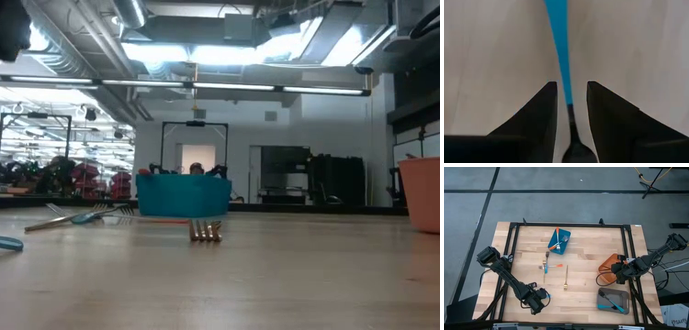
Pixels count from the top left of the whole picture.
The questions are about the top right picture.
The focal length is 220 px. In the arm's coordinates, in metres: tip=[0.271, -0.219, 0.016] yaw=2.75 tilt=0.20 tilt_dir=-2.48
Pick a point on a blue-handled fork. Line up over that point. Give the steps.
Blue-handled fork: at (555, 7)
Spot straight below the gripper: (565, 79)
Gap right in the picture ≈ -0.005 m
Gap up in the picture ≈ 0.040 m
Picture right, in the arm's axes = (cos(yaw), sin(yaw)) = (cos(2.75), sin(2.75)) = (-0.924, 0.382)
Picture up, in the arm's axes = (-sin(yaw), cos(yaw)) = (-0.382, -0.924)
Move = gap right × picture right + gap up × picture up = -0.005 × (-0.924, 0.382) + 0.040 × (-0.382, -0.924) = (-0.011, -0.039) m
Goal = tip + move = (0.271, -0.219) + (-0.011, -0.039) = (0.260, -0.258) m
Distance to move = √((-0.011)² + (-0.039)²) = 0.041 m
Lined up to begin with (within 0.02 m)? 0.041 ≥ 0.02, so no
